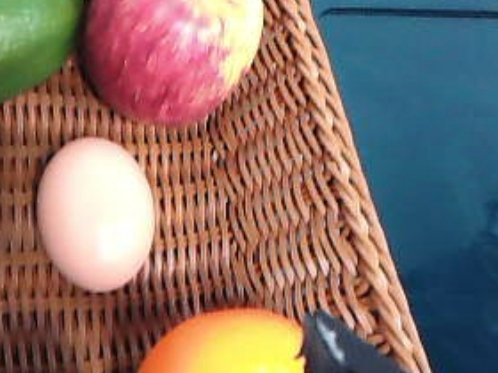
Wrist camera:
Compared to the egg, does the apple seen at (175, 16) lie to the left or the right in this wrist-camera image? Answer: Right.
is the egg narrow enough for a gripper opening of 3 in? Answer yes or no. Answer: Yes.
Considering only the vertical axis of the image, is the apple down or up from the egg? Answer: Up.
